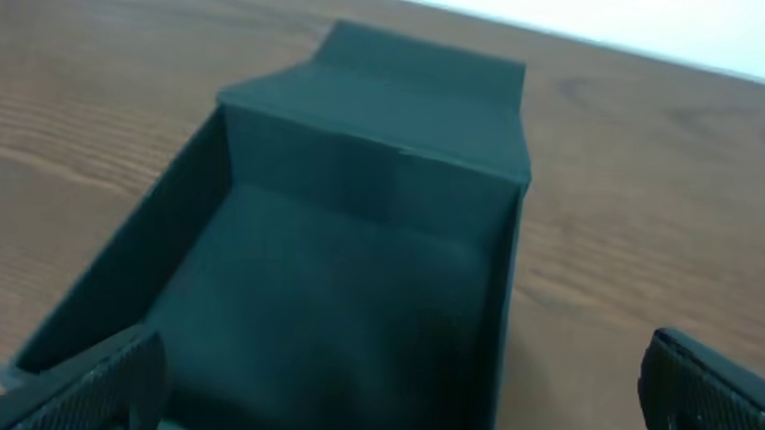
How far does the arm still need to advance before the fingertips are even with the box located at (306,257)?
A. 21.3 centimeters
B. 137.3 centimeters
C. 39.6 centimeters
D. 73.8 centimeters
A. 21.3 centimeters
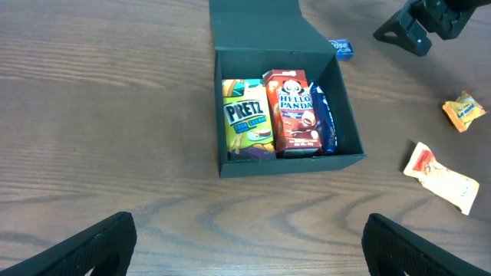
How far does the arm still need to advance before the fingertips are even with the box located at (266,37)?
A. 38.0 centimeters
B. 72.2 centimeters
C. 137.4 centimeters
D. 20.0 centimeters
A. 38.0 centimeters
